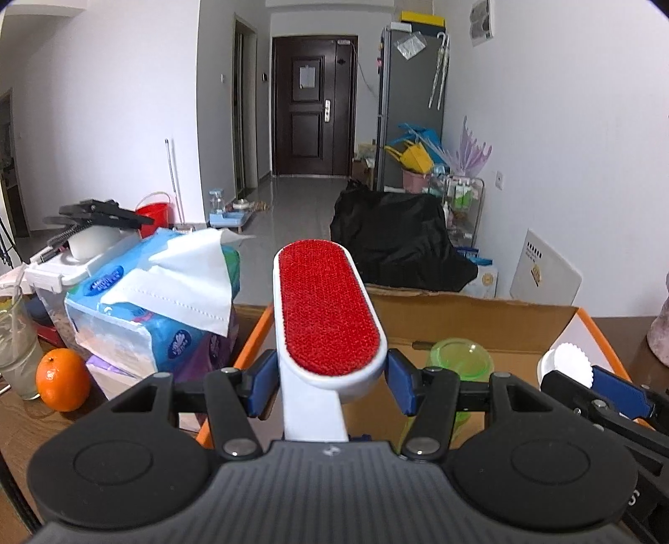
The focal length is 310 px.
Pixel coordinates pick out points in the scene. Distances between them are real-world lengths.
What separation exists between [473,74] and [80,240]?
224.4 centimetres

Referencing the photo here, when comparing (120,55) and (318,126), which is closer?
(120,55)

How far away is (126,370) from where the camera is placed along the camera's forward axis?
7.25 inches

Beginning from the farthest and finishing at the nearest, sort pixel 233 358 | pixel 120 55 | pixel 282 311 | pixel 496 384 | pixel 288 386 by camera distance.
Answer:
pixel 120 55
pixel 233 358
pixel 282 311
pixel 288 386
pixel 496 384

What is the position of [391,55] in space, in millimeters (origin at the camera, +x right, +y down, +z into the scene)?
(486, -1841, 2075)

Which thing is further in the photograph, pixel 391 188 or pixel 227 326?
pixel 391 188

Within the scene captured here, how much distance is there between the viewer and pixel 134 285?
0.185 metres

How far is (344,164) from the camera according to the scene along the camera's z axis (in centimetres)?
419.3

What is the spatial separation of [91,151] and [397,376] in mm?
3162

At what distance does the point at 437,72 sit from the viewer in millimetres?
2109

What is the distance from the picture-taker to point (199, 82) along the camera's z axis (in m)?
1.906

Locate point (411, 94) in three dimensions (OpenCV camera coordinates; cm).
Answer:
(65.5, -154.7, 224.2)

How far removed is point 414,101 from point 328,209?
1.309 meters

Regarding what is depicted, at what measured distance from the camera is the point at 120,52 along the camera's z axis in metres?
1.602

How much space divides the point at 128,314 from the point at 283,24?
458.1 centimetres

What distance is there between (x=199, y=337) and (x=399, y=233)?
1.155 metres

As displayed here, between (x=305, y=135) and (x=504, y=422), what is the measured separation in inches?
174.96

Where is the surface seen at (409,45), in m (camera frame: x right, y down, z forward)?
(0.636, -1.932, 2.004)

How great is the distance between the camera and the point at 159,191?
2.254m

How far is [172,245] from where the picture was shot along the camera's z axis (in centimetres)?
22.5

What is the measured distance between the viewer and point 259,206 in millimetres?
2967

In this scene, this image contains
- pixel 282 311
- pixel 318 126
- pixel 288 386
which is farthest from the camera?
pixel 318 126

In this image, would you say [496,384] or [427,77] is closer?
[496,384]
